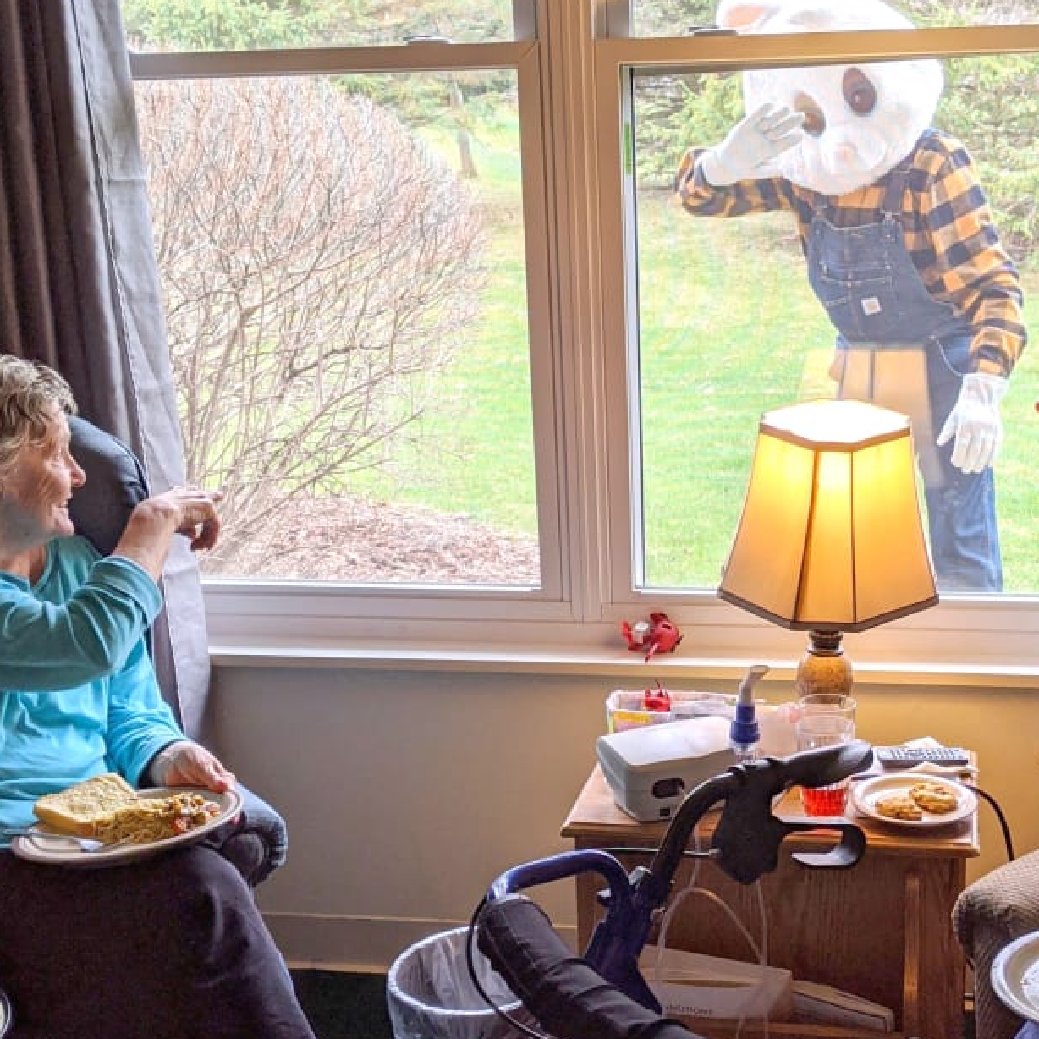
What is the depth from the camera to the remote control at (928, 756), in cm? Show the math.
Edges: (876, 757), (969, 754)
True size parallel to the image plane ≈ 14.2 cm
Size in the image = sqrt((969 - 876)^2 + (757 - 754)^2) = 93 px
Focal length ≈ 1370 px
Distance from the camera = focal length * true size / size in the image = 1370 * 14.2 / 93 = 209.2 cm
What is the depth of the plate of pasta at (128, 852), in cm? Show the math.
Edges: (23, 860), (240, 795)
True size parallel to the image plane ≈ 28.9 cm
Size in the image = sqrt((240 - 23)^2 + (860 - 795)^2) = 227 px
Distance from the camera = focal length * true size / size in the image = 1370 * 28.9 / 227 = 174.4 cm
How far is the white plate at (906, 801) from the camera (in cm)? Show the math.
Edges: (850, 796), (977, 807)
True size parallel to the image plane ≈ 18.0 cm
Size in the image = sqrt((977 - 850)^2 + (807 - 796)^2) = 127 px
Distance from the camera = focal length * true size / size in the image = 1370 * 18.0 / 127 = 194.2 cm
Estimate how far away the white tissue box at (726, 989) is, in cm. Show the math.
Edges: (642, 971), (790, 997)
True size parallel to the image plane ≈ 21.9 cm
Size in the image = sqrt((790 - 642)^2 + (997 - 971)^2) = 150 px
Distance from the camera = focal length * true size / size in the image = 1370 * 21.9 / 150 = 200.0 cm
